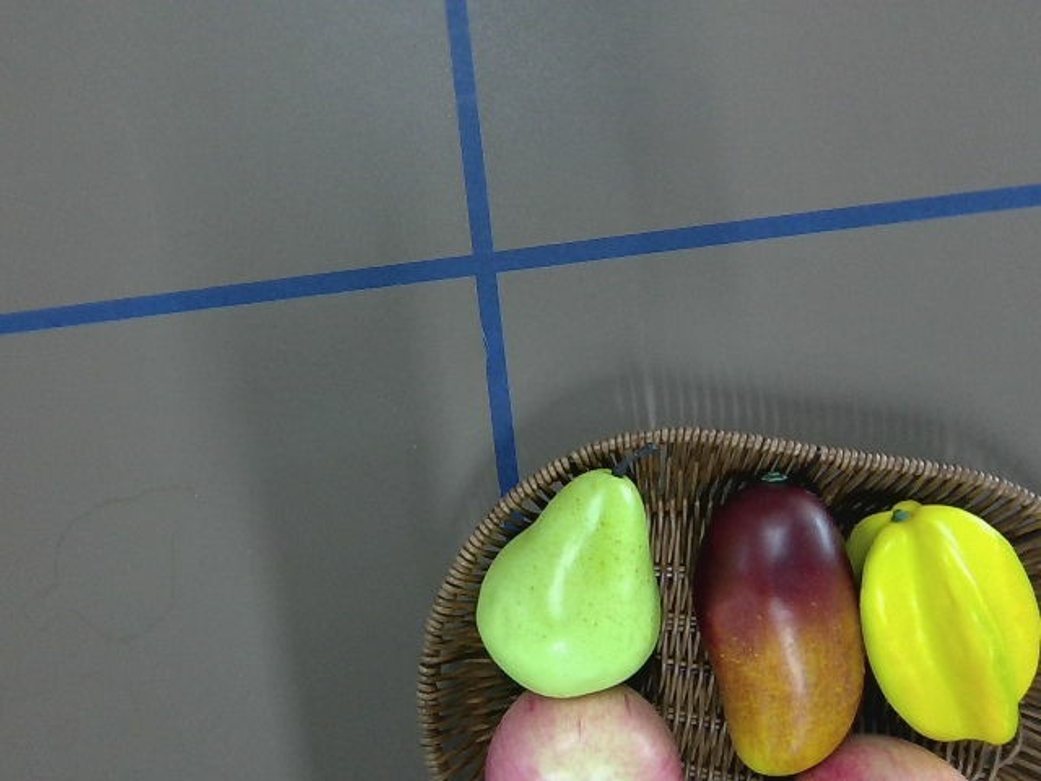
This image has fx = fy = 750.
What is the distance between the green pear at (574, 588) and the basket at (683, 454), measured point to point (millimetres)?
about 78 mm
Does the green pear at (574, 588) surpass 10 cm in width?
no
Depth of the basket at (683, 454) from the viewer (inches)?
about 13 in
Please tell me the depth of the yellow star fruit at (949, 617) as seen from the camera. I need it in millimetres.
about 283 mm
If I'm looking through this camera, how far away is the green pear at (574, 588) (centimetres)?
about 29 cm
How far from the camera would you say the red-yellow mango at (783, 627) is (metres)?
about 0.29 m
